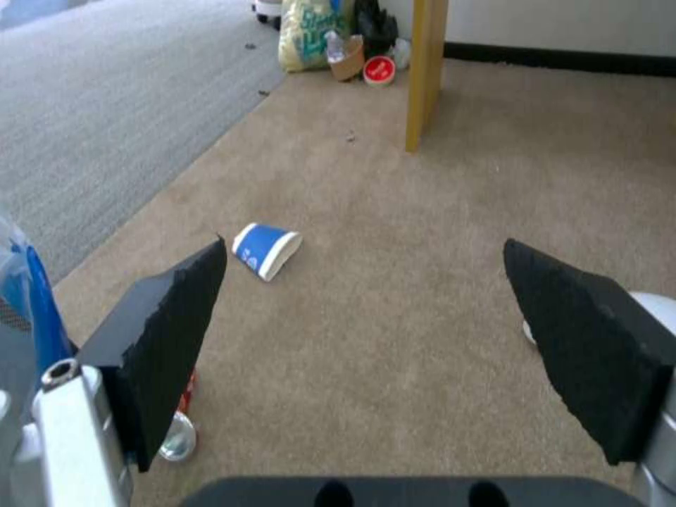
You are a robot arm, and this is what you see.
**Question:** What's the camera depth reading for point (392, 465)?
A) 43.6 cm
B) 9.1 cm
C) 20.0 cm
D) 95.4 cm
**Answer:** A) 43.6 cm

**Question:** depth from camera for point (241, 241)
A) 131.1 cm
B) 70.5 cm
**Answer:** B) 70.5 cm

**Question:** Please tell me the depth of point (548, 127) as seen from the camera.
A) 98.3 cm
B) 67.7 cm
**Answer:** A) 98.3 cm

**Question:** Now find how far point (584, 136) is from point (259, 244).
A) 90.3 cm
B) 48.8 cm
C) 14.2 cm
D) 26.3 cm
**Answer:** A) 90.3 cm

**Question:** I'm trying to figure out if point (479, 203) or point (315, 132) is closer to the camera. Which?
A) point (315, 132)
B) point (479, 203)
**Answer:** B) point (479, 203)

**Question:** From the camera's point of view, which is nearer: point (259, 244) or point (584, 136)?
A) point (584, 136)
B) point (259, 244)
**Answer:** B) point (259, 244)

